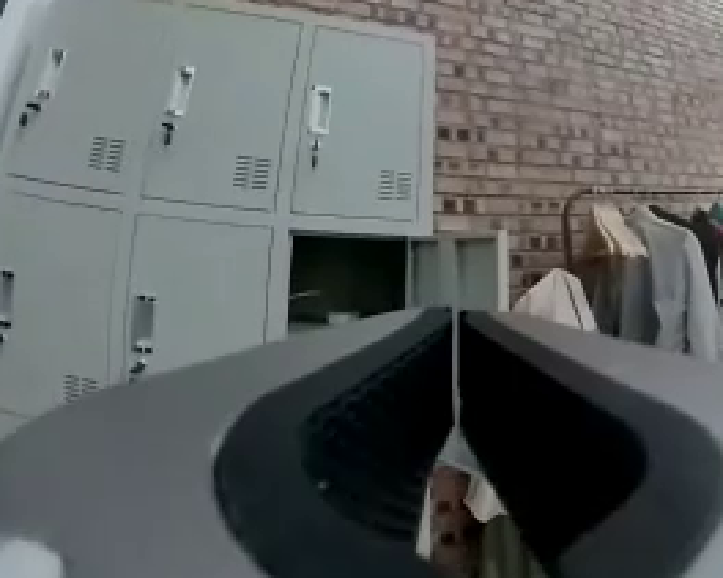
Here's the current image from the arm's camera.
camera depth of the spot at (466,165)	127 centimetres
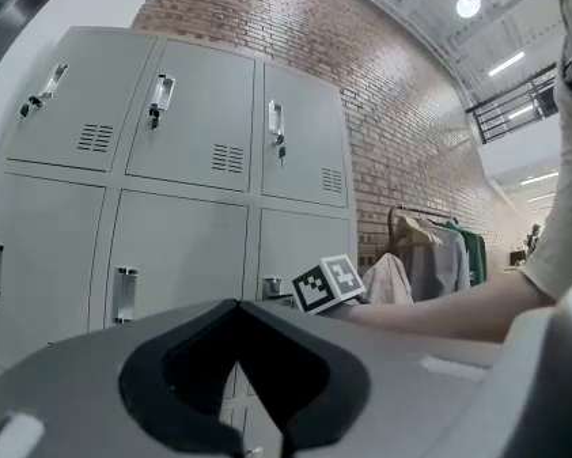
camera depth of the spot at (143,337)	6 centimetres
